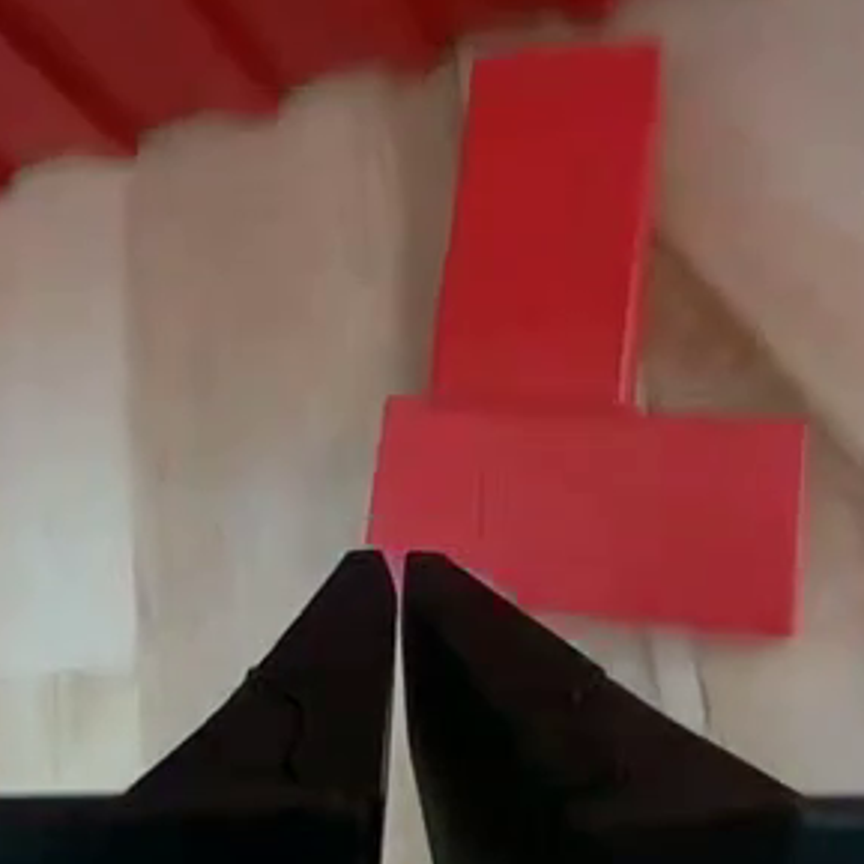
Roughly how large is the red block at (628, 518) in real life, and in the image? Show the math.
Actual size: about 5.8 cm
Edges: (373, 503), (797, 529)
Size in the image = sqrt((797 - 373)^2 + (529 - 503)^2) = 425 px
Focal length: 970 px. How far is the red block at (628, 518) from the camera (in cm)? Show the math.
Distance = focal length * actual size / size in the image = 970 * 5.8 / 425 = 13.2 cm
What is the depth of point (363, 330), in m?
0.172
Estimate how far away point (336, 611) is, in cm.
8.7
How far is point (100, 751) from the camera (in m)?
0.171
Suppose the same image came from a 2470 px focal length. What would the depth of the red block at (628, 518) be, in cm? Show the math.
Distance = focal length * actual size / size in the image = 2470 * 5.8 / 425 = 33.7 cm
